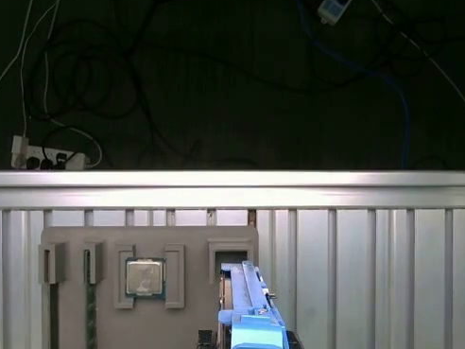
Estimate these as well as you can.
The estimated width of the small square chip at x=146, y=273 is 36mm.
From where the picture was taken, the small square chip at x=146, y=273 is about 345mm away.
